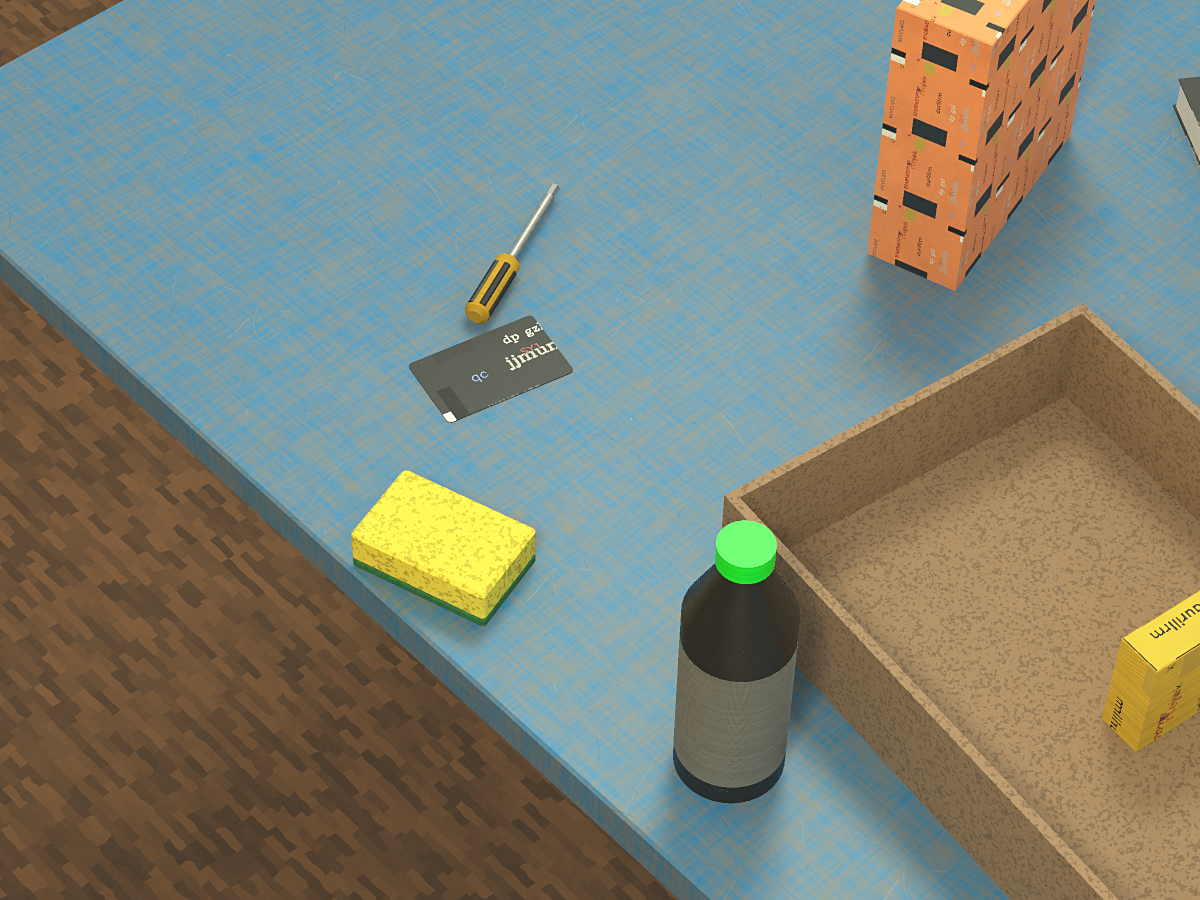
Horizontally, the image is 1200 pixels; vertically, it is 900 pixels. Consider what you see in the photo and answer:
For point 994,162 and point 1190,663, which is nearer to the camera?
point 1190,663

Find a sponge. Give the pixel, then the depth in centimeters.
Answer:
(443, 547), 163.9 centimeters

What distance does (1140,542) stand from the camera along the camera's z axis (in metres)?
1.682

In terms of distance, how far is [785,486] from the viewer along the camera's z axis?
5.340 ft

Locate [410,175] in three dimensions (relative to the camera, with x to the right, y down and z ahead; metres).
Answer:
(-0.121, -0.176, 1.876)

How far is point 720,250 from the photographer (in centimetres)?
183.6

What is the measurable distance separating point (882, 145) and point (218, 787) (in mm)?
1026

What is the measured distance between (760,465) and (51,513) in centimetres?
117.0

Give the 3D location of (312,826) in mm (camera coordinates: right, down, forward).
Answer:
(-245, 321, 2499)

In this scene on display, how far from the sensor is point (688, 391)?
1.758m

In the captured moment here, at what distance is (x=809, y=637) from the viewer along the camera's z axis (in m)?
1.594

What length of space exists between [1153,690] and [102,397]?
1.499 metres

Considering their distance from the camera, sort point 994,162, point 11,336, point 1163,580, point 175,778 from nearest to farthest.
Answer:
point 1163,580 → point 994,162 → point 175,778 → point 11,336

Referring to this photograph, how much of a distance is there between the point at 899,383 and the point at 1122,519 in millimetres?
162

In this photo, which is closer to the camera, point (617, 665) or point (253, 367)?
point (617, 665)

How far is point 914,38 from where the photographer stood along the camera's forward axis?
169.2 cm

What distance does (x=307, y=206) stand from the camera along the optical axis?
1.856m

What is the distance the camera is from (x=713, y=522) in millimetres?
1691

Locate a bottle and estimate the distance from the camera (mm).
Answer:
(736, 670), 1475 mm
